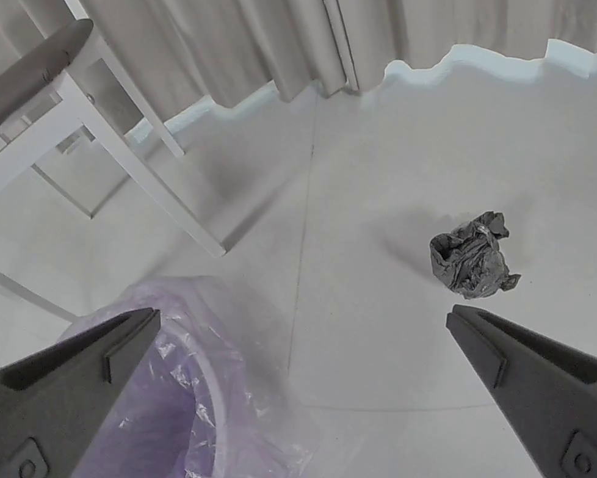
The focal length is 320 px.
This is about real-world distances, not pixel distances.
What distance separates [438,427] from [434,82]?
693 mm

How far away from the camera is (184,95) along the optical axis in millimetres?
874

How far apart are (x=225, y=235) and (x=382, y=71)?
1.686ft

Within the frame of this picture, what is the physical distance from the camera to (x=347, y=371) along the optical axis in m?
0.45

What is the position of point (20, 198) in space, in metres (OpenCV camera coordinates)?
(-1.165, -0.099, 1.067)

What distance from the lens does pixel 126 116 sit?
91.1cm

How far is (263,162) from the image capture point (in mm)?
706

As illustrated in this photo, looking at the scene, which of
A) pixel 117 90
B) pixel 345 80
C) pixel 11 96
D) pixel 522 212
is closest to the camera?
pixel 11 96

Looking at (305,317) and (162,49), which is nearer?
(305,317)

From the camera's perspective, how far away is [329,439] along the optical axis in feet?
1.34

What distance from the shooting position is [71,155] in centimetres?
108.7

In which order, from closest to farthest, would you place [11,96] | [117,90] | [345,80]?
[11,96]
[345,80]
[117,90]

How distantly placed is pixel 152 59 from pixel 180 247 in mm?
551

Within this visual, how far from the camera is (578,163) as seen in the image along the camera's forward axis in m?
0.44

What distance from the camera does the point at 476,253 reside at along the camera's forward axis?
0.33 m

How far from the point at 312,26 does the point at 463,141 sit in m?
0.40

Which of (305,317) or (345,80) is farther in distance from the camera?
(345,80)

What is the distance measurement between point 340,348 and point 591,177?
1.669 feet

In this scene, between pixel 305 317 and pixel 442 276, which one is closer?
pixel 442 276

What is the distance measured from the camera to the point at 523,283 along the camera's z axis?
408 mm

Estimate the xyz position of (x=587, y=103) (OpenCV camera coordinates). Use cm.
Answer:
(61.7, -24.4, 47.6)

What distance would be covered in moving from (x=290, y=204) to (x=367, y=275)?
0.21 meters

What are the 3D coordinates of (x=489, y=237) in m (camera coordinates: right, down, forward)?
(0.204, 0.007, 0.314)
